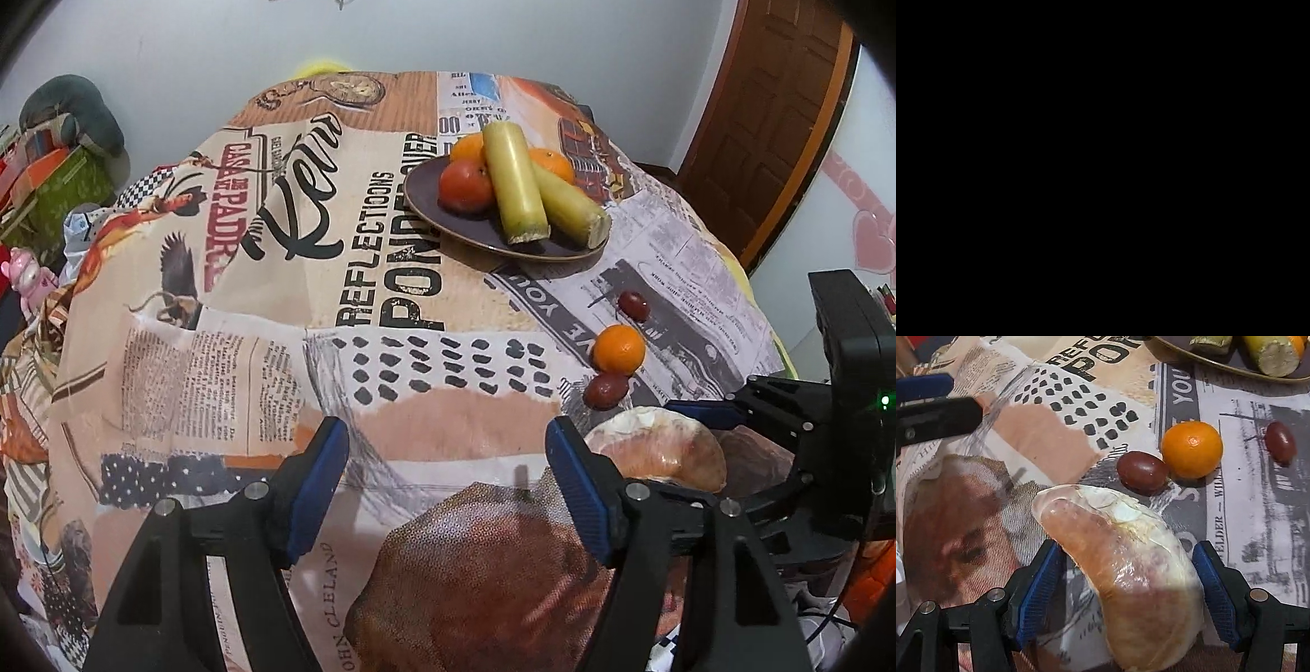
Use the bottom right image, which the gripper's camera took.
The large peeled pomelo wedge at <1128, 576> lies at roughly 10 centimeters from the camera.
Of the point at <1078, 459> and the point at <1132, 561>, the one nearer the lens is the point at <1132, 561>.
The scene depth at the point at <1107, 479> is 14 centimeters.
The distance of the large peeled pomelo wedge at <1128, 576> from the point at <975, 355> is about 37 centimeters.
The distance between the lens and the point at <951, 577> is 12 centimeters.
Depth-wise, of the point at <1233, 359> and the point at <975, 355>, the nearer is the point at <1233, 359>.
Measured from the camera, the point at <1228, 507> is 13 centimeters away.
